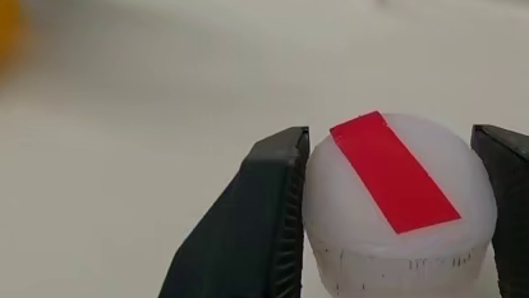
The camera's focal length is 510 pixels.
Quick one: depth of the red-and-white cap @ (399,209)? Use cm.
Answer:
approx. 7.7cm
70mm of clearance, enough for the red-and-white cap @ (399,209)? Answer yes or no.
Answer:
yes
